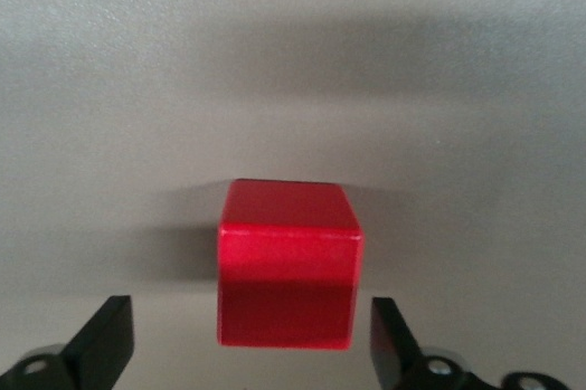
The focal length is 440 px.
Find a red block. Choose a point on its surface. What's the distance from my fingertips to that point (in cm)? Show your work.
Where the fingertips would meet: at (252, 327), depth ≈ 16.4 cm
Red block: at (290, 234), depth ≈ 15.2 cm
Ahead = object depth - fingertip depth = 15.2 - 16.4 = -1.2 cm
Right of the fingertips ≈ 1.4 cm
Down from the fingertips ≈ -3.7 cm
Distance = √(ahead² + right² + down²) = √((-1.2)² + 1.4² + (-3.7)²) = 4.1 cm
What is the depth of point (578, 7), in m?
0.177
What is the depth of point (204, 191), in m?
0.199
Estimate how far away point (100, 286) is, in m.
0.213
